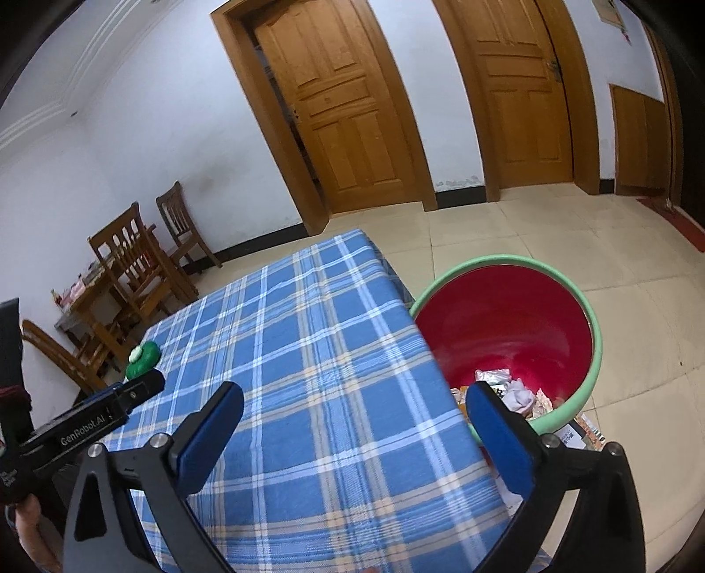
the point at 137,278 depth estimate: 1211 mm.
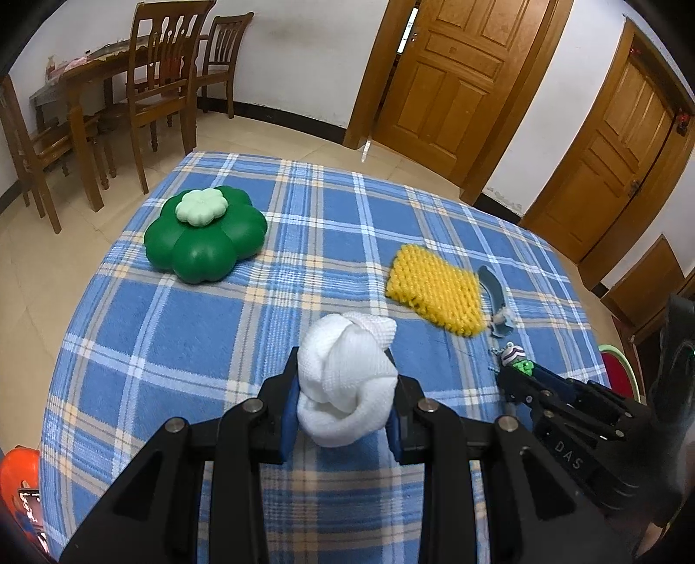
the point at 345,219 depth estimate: 247 mm.
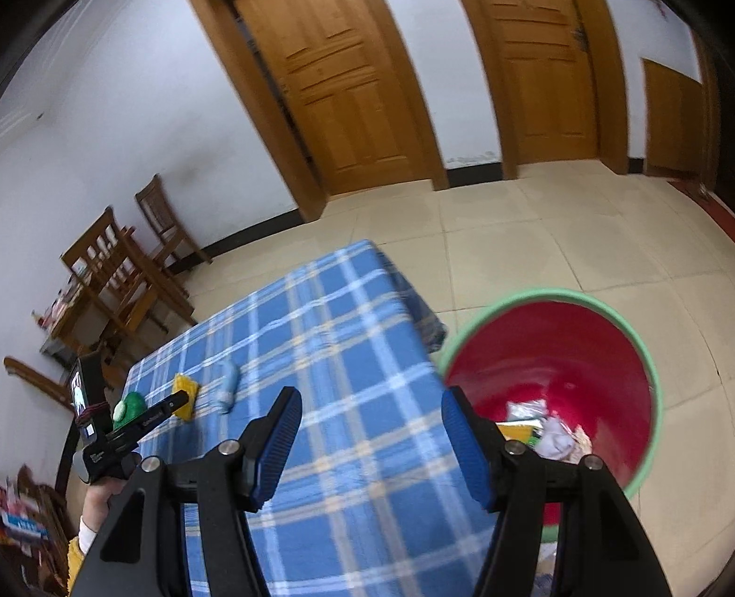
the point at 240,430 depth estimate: 264 mm.
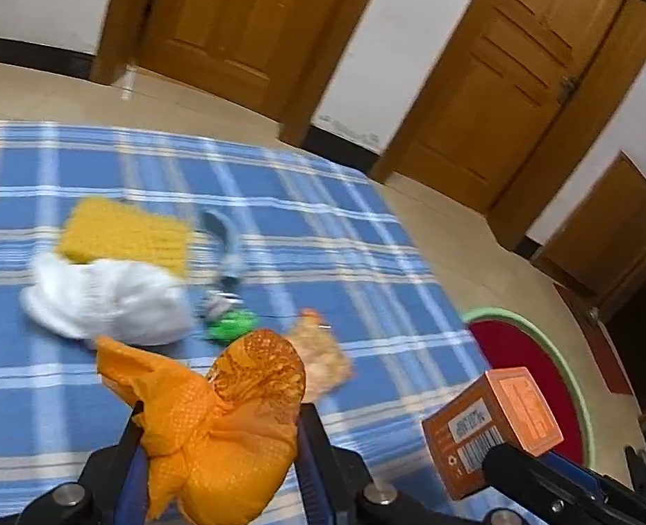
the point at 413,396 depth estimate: 284 mm.
